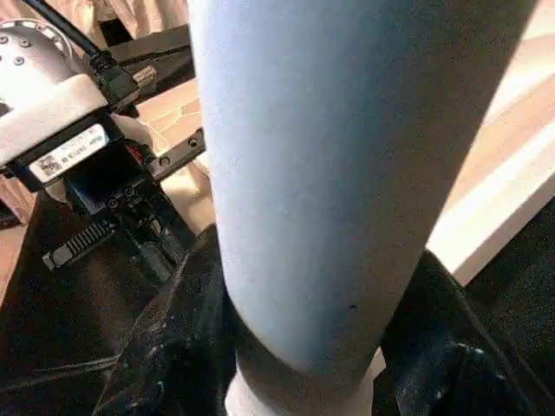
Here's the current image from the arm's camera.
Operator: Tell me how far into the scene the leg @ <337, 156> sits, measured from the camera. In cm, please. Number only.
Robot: 4.5
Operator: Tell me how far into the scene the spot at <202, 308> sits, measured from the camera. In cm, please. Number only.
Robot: 6.8
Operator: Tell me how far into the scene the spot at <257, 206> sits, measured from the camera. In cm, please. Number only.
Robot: 5.5
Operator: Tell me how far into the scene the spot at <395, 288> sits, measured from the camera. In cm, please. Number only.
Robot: 6.5
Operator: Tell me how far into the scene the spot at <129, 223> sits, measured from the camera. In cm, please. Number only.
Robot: 23.3
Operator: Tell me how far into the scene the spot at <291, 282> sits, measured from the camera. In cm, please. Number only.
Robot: 6.1
